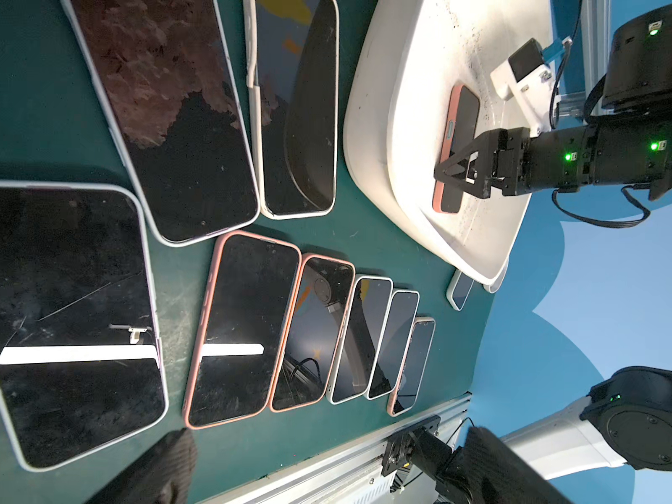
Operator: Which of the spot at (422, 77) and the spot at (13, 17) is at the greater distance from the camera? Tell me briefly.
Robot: That would be the spot at (422, 77).
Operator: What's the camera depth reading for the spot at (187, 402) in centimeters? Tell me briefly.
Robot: Estimated at 20.1 cm.
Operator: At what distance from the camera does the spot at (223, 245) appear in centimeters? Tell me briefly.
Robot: 19.8 cm or so.
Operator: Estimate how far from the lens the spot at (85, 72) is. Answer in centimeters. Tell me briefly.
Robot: I'd estimate 14.4 cm.
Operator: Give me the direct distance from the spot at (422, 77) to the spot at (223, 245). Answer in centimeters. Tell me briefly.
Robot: Around 27.7 cm, point to point.
